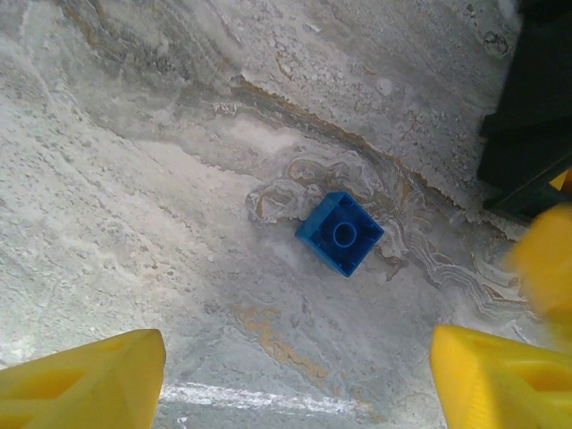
Input: What's the range from the camera to the studded square at pixel [340, 234]?
Output: 18.4 centimetres.
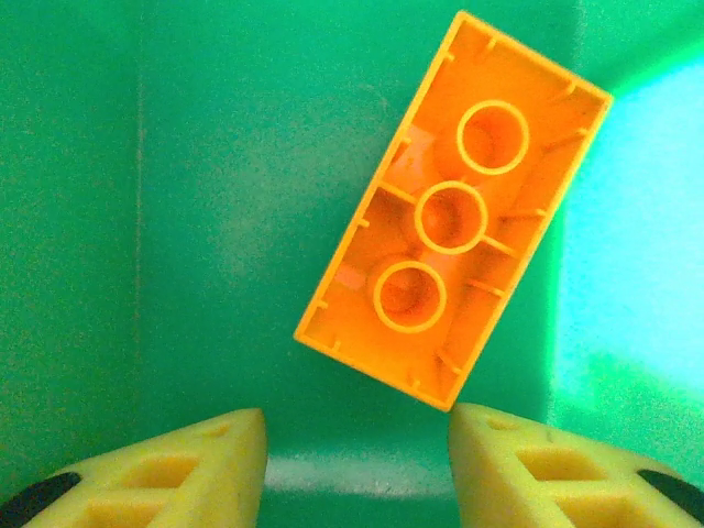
Input: What's the range from the camera to the orange brick at pixel [457, 281]?
Output: 8.8 centimetres.
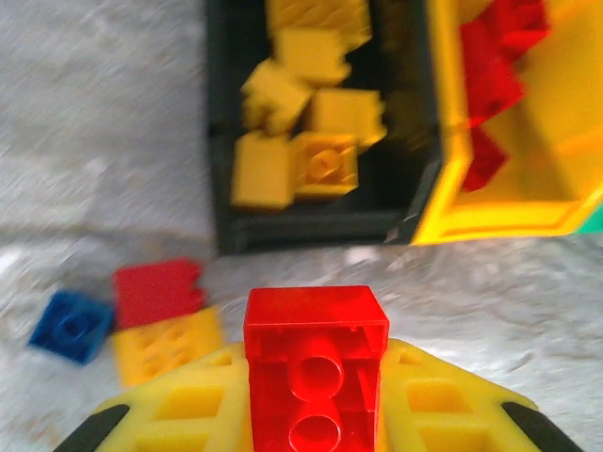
Input: What's the range from the camera to the yellow brick at pixel [168, 344]?
Output: 20.7 centimetres.
